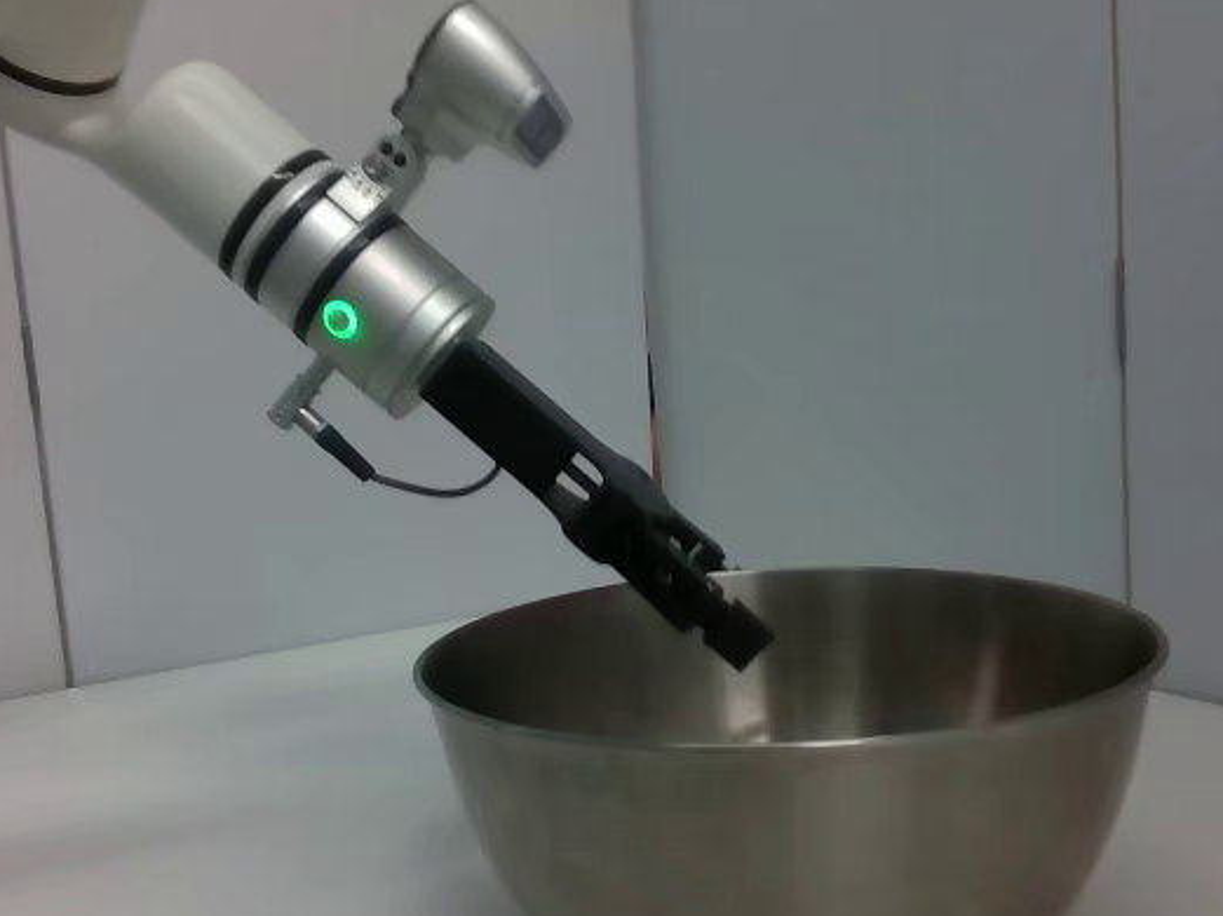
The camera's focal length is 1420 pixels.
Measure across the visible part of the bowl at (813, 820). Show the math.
Real span ≈ 17.7 cm
Edge pixels: (458, 789), (1125, 789)
Span in the image = 1125 − 458 = 667 px
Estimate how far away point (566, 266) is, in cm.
94.6
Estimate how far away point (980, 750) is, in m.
0.334
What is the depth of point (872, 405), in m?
0.805
